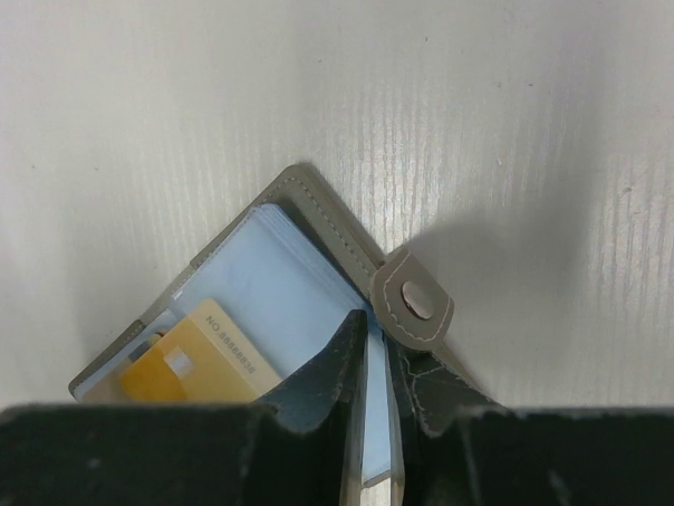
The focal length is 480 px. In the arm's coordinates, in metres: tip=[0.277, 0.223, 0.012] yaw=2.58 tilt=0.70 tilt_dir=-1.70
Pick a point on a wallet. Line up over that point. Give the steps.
Wallet: at (292, 267)
Where the gripper would land: (383, 308)
Gap right in the image: about -0.031 m
Gap up in the image: about 0.011 m
Image right, in the arm's axes = (cos(yaw), sin(yaw)) = (cos(2.58), sin(2.58)) = (-0.846, 0.533)
Image up, in the arm's axes = (-sin(yaw), cos(yaw)) = (-0.533, -0.846)
Move = gap right * image right + gap up * image up = -0.031 * (-0.846, 0.533) + 0.011 * (-0.533, -0.846) = (0.020, -0.026) m
New position = tip + move = (0.277, 0.223) + (0.020, -0.026) = (0.297, 0.197) m
Length of the move = sqrt(0.020^2 + (-0.026)^2) = 0.033 m
Lined up before moving (within 0.02 m)? 0.033 >= 0.02, so no
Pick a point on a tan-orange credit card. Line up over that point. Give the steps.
Tan-orange credit card: at (203, 364)
Where the gripper would land: (383, 308)
Gap right in the image: about -0.069 m
Gap up in the image: about -0.028 m
Image right, in the arm's axes = (cos(yaw), sin(yaw)) = (cos(2.58), sin(2.58)) = (-0.846, 0.533)
Image up, in the arm's axes = (-sin(yaw), cos(yaw)) = (-0.533, -0.846)
Move = gap right * image right + gap up * image up = -0.069 * (-0.846, 0.533) + (-0.028) * (-0.533, -0.846) = (0.073, -0.013) m
New position = tip + move = (0.277, 0.223) + (0.073, -0.013) = (0.350, 0.210) m
Length of the move = sqrt(0.073^2 + (-0.013)^2) = 0.074 m
Lined up before moving (within 0.02 m)? 0.074 >= 0.02, so no
